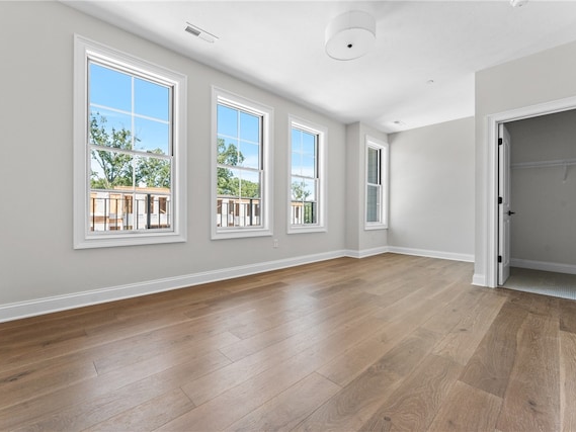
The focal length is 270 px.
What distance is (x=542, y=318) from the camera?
7.77 ft

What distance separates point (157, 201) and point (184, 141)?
0.78 m

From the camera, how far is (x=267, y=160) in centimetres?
409

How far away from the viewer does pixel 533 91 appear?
121 inches

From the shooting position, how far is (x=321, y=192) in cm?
514

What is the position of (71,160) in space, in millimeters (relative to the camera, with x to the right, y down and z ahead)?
(-1983, -508, 2362)

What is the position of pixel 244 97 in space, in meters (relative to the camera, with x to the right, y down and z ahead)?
(-0.62, -1.67, 3.72)

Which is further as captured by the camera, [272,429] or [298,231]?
[298,231]

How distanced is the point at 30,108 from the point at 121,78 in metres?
0.93

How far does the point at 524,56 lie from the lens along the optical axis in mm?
3119

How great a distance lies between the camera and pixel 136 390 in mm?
1310

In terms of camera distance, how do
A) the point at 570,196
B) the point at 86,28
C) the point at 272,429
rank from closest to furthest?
1. the point at 272,429
2. the point at 86,28
3. the point at 570,196

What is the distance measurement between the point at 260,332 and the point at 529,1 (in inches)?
139

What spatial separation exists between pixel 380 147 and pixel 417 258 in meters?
2.54

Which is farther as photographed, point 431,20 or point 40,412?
point 431,20

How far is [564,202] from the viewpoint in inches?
165

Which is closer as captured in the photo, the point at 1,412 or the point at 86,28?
the point at 1,412

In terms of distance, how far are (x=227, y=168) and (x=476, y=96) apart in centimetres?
337

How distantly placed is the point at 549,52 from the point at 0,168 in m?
5.39

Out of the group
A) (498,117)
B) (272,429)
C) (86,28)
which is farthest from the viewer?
(498,117)

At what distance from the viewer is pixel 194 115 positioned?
3193 millimetres

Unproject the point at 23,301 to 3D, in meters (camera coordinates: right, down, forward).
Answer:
(-2.21, 0.72, 2.14)

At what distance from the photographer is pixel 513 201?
4.63 metres
